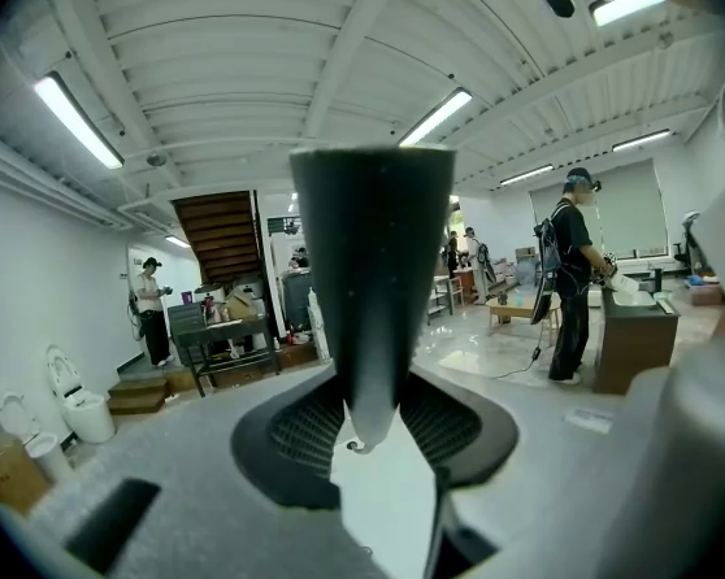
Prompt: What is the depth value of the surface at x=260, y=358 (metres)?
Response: 2.21 metres

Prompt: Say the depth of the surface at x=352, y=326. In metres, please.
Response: 0.06 metres

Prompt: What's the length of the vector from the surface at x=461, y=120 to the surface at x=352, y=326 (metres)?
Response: 3.09 metres

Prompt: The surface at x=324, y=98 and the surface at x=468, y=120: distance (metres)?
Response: 1.88 metres

